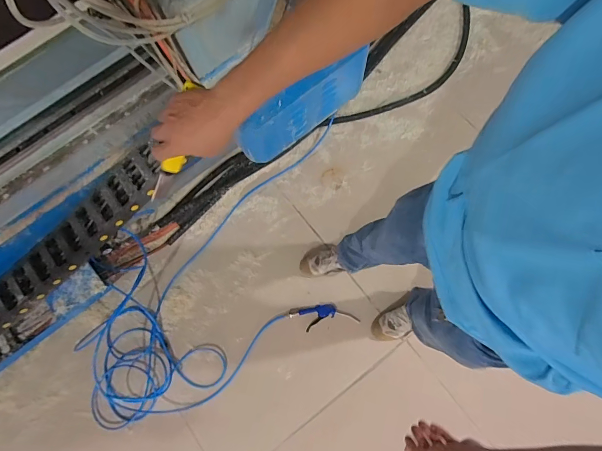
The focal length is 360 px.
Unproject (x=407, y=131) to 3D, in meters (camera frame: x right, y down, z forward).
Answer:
(0.452, -0.399, 1.556)

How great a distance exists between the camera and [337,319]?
1.353 meters

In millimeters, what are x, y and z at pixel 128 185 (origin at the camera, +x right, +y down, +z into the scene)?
(-474, -109, 1001)

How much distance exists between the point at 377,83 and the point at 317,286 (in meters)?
0.942

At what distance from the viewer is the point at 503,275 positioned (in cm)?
38.4

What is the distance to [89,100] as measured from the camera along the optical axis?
2.982 ft

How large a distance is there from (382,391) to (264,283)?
598mm

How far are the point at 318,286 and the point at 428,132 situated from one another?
797 mm

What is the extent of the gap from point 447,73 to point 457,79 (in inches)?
5.26

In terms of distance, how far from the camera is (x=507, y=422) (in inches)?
50.13

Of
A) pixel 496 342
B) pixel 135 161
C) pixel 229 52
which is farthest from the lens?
pixel 135 161

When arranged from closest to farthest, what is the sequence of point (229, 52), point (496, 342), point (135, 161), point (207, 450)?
point (496, 342) < point (229, 52) < point (135, 161) < point (207, 450)

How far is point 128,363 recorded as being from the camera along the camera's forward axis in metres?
1.341

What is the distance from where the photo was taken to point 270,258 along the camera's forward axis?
1453mm

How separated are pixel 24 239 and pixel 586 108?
129.9 cm

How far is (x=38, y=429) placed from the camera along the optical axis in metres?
1.311

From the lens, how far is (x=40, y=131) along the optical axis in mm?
888

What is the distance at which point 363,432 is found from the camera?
1.331 m

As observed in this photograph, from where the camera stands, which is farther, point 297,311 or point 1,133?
point 297,311

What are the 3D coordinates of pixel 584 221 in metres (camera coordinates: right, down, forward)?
(0.193, -0.003, 0.248)

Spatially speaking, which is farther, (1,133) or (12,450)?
(12,450)

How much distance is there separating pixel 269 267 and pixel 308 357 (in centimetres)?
37.1
